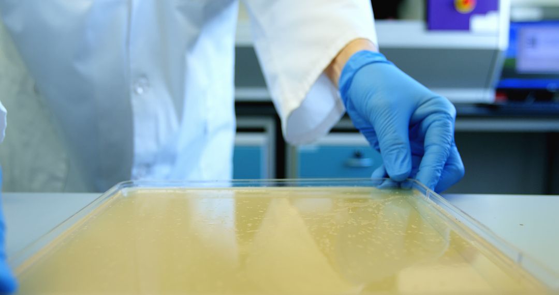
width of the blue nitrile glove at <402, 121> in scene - 0.097 meters
